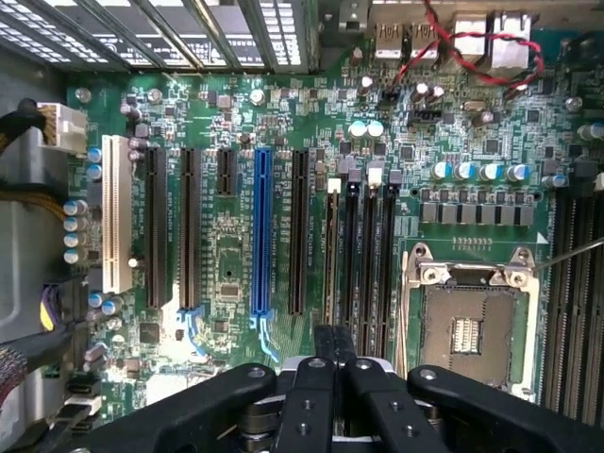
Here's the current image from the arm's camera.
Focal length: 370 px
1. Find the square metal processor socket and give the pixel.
[467, 322]
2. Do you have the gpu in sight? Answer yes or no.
no
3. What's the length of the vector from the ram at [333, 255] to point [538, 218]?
roughly 0.114 m
